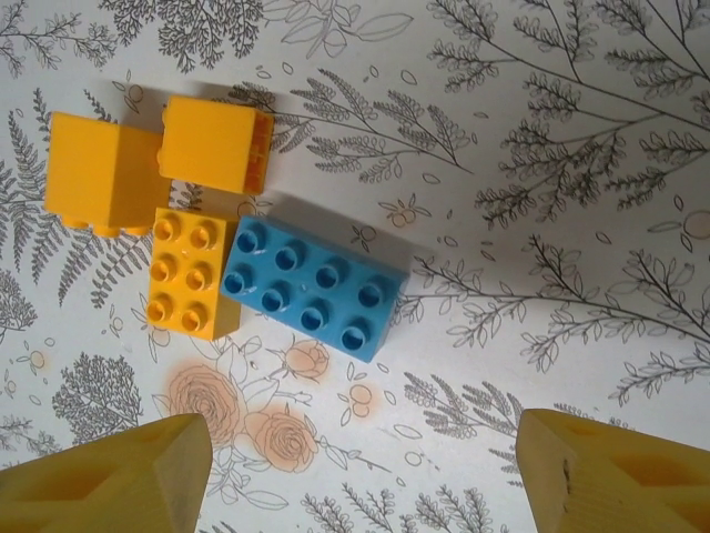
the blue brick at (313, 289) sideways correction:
left 1.7cm
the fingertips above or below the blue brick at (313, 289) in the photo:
below
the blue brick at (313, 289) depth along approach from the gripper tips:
6.6cm
